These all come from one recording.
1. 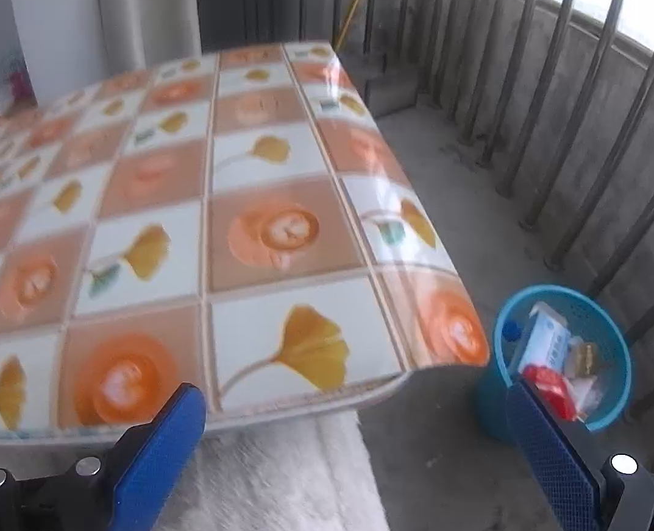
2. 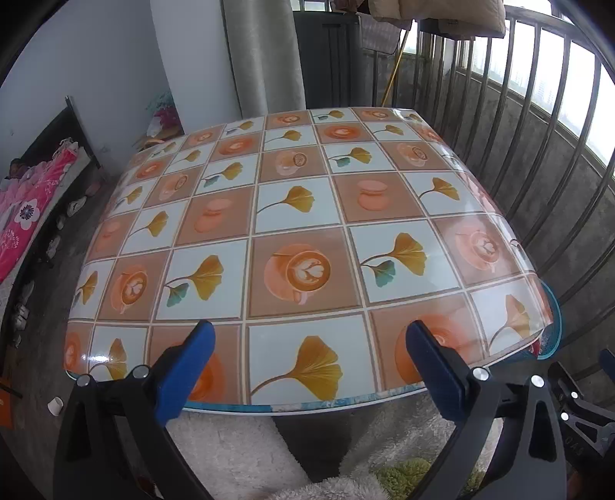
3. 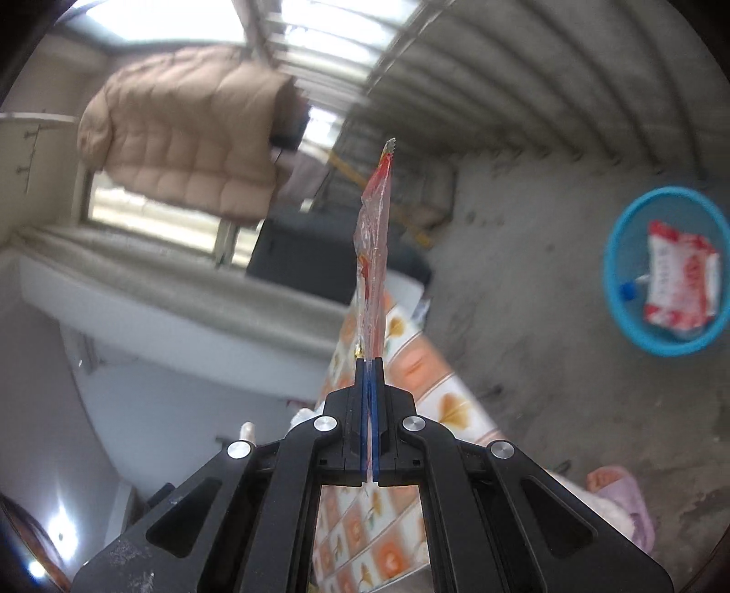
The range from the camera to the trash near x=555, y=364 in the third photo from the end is 0.448 meters.
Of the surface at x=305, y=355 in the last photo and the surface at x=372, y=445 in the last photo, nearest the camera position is the surface at x=372, y=445 in the last photo.
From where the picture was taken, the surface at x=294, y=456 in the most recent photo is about 0.064 meters away.
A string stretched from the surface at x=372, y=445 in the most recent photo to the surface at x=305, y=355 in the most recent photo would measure 1.078 meters.
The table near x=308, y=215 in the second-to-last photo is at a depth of 0.255 meters.
